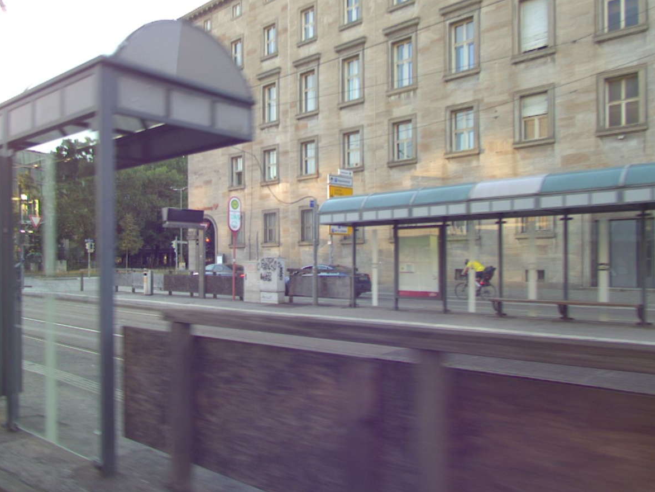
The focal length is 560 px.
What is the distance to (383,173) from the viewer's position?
3190 centimetres

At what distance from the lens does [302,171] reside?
36.0 meters

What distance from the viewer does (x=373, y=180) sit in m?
32.3

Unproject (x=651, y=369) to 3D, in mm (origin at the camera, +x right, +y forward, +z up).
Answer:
(4364, 8400, -1655)

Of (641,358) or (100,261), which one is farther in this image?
(641,358)

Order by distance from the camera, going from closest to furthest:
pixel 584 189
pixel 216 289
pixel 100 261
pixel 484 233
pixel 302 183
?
pixel 100 261 → pixel 584 189 → pixel 216 289 → pixel 484 233 → pixel 302 183

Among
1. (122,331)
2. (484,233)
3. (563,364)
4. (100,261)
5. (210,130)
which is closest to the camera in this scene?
(100,261)

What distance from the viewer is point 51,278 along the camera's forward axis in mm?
3620

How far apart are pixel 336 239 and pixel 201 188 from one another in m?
13.6

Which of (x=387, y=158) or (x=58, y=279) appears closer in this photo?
(x=58, y=279)

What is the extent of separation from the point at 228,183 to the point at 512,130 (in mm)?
20078

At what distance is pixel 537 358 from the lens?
9351 millimetres

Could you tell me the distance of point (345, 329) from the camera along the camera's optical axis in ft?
39.9

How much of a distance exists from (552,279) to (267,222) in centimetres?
1820

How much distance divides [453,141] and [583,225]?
7.32m

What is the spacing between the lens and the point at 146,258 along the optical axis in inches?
937

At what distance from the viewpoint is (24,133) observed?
154 inches

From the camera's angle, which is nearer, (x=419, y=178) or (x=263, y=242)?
(x=419, y=178)

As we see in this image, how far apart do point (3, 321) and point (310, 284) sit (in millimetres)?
8877

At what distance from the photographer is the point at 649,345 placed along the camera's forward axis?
9.53 meters

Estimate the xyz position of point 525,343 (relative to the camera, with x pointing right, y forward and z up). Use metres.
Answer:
(3.27, 9.98, -1.58)

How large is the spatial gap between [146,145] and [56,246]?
69.7 inches

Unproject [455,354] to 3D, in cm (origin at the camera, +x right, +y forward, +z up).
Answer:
(204, 947, -171)
